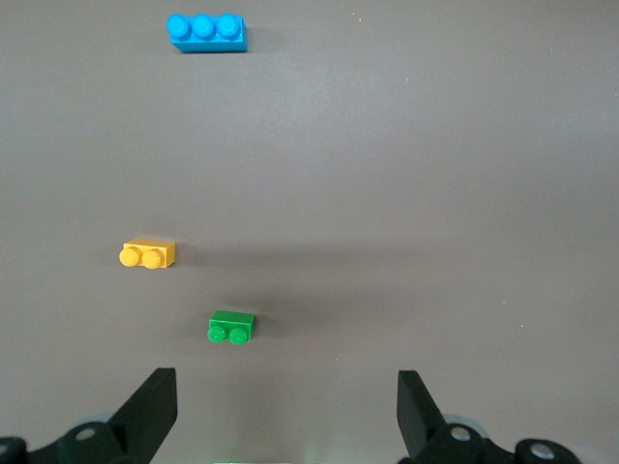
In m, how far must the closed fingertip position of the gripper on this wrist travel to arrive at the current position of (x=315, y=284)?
0.426

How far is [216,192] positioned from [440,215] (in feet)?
1.116

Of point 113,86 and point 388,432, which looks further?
point 388,432

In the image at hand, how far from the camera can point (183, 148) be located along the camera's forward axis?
0.546 metres

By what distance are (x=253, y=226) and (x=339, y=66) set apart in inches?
10.33

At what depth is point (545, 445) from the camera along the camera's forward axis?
10.7 cm

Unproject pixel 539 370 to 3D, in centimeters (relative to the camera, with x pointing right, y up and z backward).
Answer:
(38.0, -22.6, -62.3)

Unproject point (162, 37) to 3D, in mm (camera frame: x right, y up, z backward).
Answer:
(-208, 276, -514)

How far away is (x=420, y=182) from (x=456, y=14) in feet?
0.763

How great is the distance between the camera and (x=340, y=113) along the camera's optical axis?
539mm

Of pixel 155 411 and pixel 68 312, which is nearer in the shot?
pixel 155 411

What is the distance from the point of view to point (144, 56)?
20.43 inches

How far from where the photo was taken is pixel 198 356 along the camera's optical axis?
0.612 meters

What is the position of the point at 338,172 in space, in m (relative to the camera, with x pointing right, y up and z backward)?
(0.039, 0.094, -0.556)

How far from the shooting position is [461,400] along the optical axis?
24.88 inches

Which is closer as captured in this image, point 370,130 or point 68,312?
point 370,130

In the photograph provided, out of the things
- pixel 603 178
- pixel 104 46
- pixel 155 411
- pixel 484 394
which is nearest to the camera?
pixel 155 411

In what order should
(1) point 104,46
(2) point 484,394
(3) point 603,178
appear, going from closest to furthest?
(1) point 104,46
(3) point 603,178
(2) point 484,394

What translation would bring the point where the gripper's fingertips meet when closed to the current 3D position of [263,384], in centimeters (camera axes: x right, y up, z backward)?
(-7.1, -18.5, -45.9)

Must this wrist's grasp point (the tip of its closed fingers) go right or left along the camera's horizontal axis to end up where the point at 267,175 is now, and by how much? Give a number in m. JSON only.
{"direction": "left", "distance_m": 0.056}

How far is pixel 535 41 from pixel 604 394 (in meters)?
0.585

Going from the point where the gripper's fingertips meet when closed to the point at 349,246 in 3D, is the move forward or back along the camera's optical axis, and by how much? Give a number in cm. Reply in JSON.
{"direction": "forward", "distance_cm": 41.3}

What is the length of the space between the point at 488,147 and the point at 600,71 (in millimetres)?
183

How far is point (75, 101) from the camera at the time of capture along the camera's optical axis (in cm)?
52.9

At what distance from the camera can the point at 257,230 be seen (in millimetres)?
572

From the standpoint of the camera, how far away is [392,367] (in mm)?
619

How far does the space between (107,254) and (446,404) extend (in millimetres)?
604
